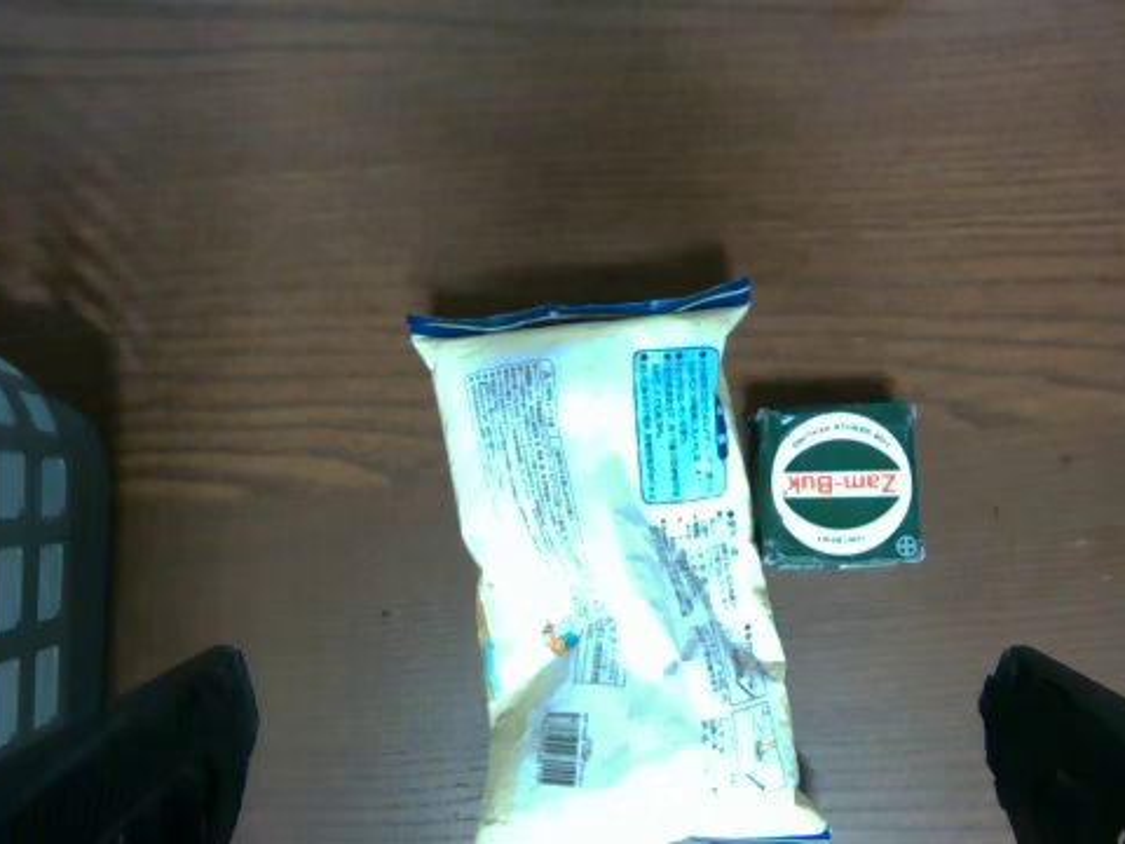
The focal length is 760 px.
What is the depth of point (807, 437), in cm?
29.9
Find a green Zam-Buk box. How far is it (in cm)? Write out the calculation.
Position in the image: (837, 470)
Opposite edges: (755, 491), (917, 482)
Apparent size = √((917 − 755)² + (491 − 482)²) = 162 px
True size ≈ 6.3 cm
Depth = focal length × true size ÷ apparent size = 760 × 6.3 ÷ 162 = 29.6 cm
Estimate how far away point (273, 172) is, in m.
0.337
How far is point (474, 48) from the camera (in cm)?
34.3
